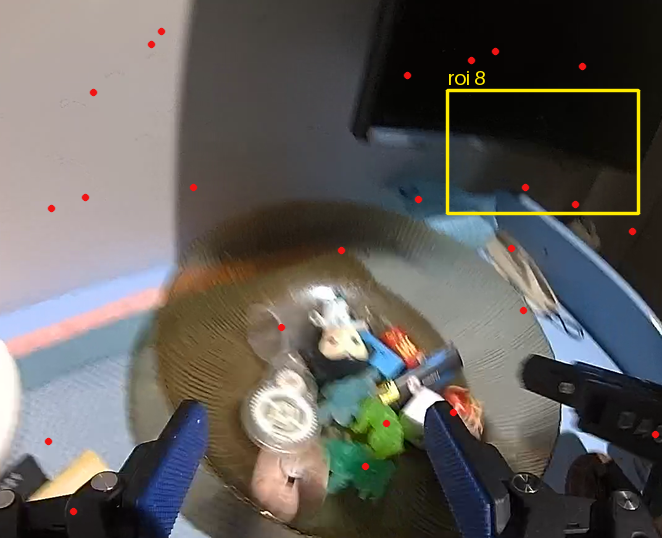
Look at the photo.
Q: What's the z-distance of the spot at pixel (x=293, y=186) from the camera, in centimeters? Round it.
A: Maybe 36 centimeters.
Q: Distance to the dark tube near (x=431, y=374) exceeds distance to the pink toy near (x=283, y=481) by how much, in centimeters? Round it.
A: Close to 8 centimeters.
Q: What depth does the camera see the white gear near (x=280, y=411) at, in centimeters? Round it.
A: 22 centimeters or so.
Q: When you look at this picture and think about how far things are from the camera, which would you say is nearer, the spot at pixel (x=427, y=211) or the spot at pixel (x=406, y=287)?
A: The spot at pixel (x=406, y=287) is closer.
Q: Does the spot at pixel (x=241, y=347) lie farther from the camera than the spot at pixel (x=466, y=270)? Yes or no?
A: no
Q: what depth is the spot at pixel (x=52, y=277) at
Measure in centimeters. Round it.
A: The spot at pixel (x=52, y=277) sits about 26 centimeters away.
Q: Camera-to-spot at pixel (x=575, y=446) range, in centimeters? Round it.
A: Somewhere near 27 centimeters.
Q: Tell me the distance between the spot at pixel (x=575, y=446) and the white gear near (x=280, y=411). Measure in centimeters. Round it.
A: Best guess: 27 centimeters.
